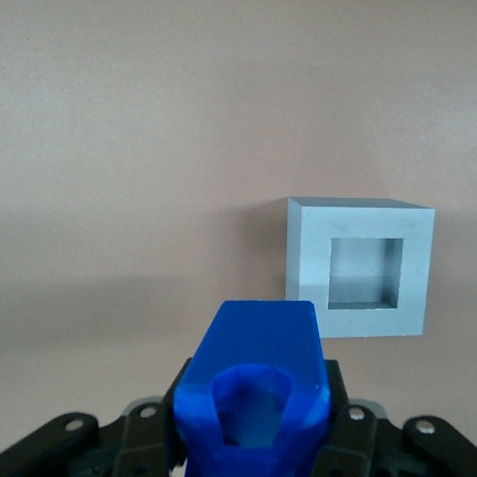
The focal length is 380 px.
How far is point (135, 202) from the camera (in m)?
0.304
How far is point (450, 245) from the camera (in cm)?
34.4
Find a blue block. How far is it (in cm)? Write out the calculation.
Location: (250, 402)
Endpoints: (176, 389), (329, 389)
Size in the image = 329 − 176 = 153 px
Actual size ≈ 4.6 cm
Depth = focal length × actual size / size in the image = 380 × 4.6 / 153 = 11.4 cm
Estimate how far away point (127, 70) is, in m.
0.285
